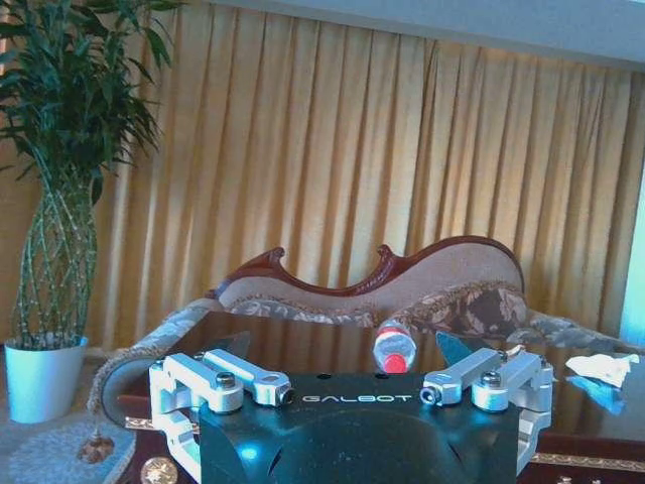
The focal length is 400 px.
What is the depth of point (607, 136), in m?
2.782
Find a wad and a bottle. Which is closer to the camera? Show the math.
Wad: pixel (603, 368), depth ≈ 74.0 cm
Bottle: pixel (393, 349), depth ≈ 66.7 cm
Depths: 66.7 < 74.0
Closer to the camera: bottle
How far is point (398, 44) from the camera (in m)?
2.611
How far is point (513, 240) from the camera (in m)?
2.764
